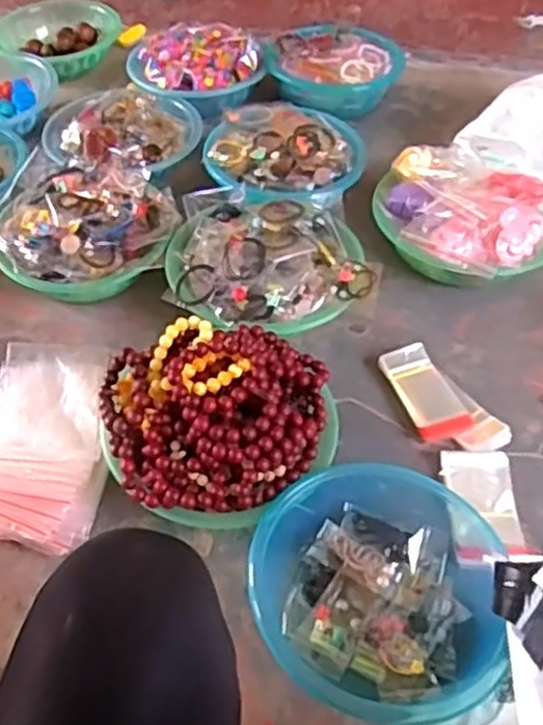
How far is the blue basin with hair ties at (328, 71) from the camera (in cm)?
124.7
